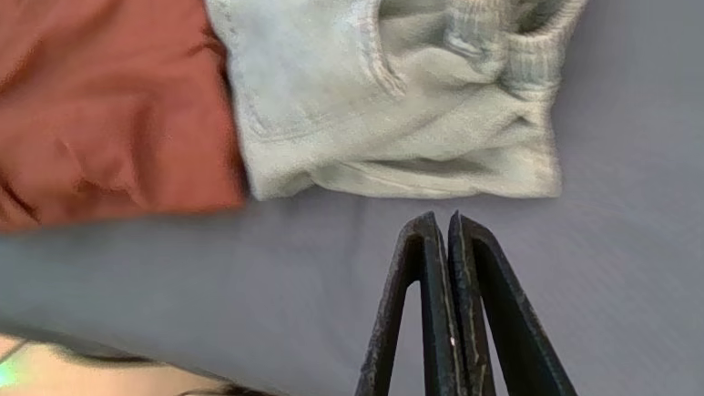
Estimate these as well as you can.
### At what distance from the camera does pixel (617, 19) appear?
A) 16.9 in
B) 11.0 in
A

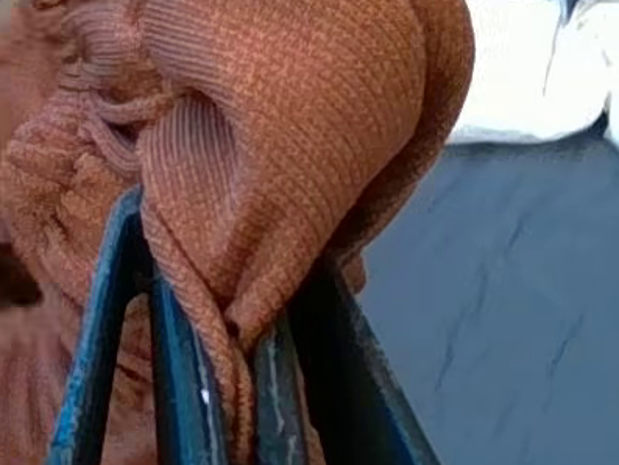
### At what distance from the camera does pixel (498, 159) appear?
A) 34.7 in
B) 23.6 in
A

